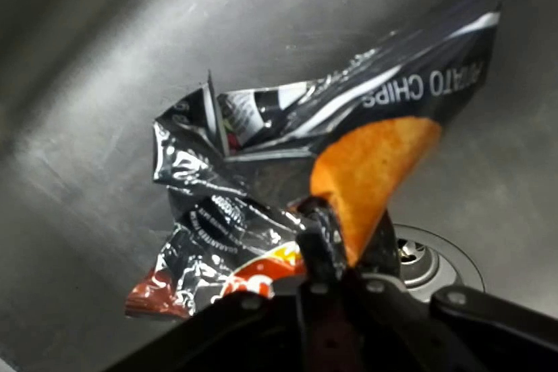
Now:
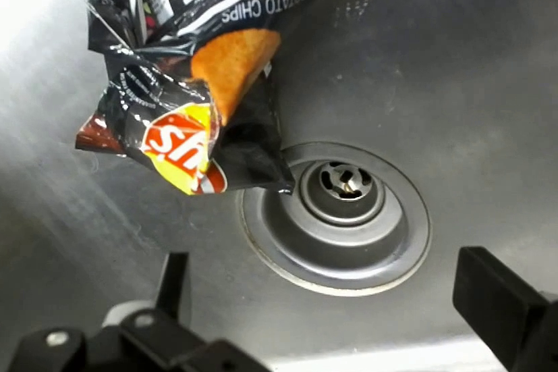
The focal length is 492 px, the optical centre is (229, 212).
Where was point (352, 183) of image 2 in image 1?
[406, 249]
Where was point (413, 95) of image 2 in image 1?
[461, 184]
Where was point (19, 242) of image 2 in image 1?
[118, 318]
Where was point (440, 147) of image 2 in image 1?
[488, 223]
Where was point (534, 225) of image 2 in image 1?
out of view
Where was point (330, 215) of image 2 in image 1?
hidden
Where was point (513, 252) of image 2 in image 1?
out of view
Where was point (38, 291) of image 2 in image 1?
hidden
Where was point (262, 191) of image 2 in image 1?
hidden
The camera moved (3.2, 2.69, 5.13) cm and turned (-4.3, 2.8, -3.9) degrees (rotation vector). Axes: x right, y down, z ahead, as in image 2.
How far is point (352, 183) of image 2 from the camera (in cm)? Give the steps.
Match in image 1: (406, 249)
Lens distortion: small
Corrected for the turn = (406, 249) rotated by (4.3, -2.8, 3.9) degrees = (377, 223)
Disparity in y = 223 - 183 = 40 px
Pixels from centre = 223 - 212 = 11 px
Depth = (focal length · move down - pixels from centre · move ahead) / disparity = (492 · 2.69 - 11 · 5.13) / 40 = (1323.48 - 56.43) / 40 = 1267.05 / 40 = 31.7 cm
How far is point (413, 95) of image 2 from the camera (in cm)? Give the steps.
Match in image 1: (461, 184)
Lens distortion: small
Corrected for the turn = (461, 184) rotated by (4.3, -2.8, 3.9) degrees = (436, 163)
Disparity in y = 163 - 95 = 68 px
Pixels from centre = 163 - 212 = -49 px
Depth = (focal length · move down - pixels from centre · move ahead) / disparity = (492 · 2.69 - (-49) · 5.13) / 68 = (1323.48 - (-251.37)) / 68 = 1574.85 / 68 = 23.2 cm
